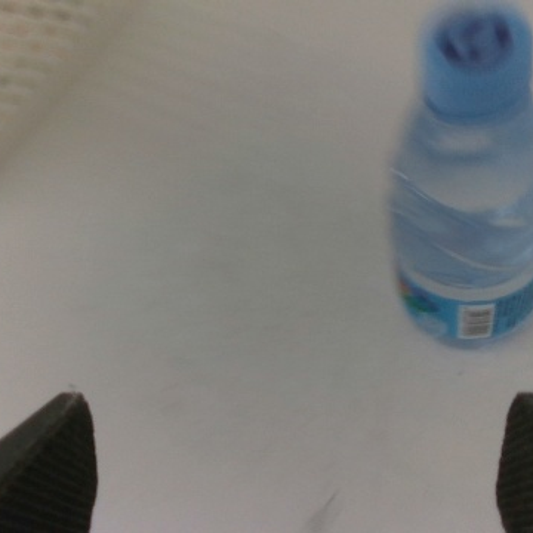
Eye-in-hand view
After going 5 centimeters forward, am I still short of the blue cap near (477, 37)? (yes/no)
Yes
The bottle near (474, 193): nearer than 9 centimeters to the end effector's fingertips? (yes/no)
No
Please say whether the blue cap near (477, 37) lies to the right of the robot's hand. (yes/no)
Yes
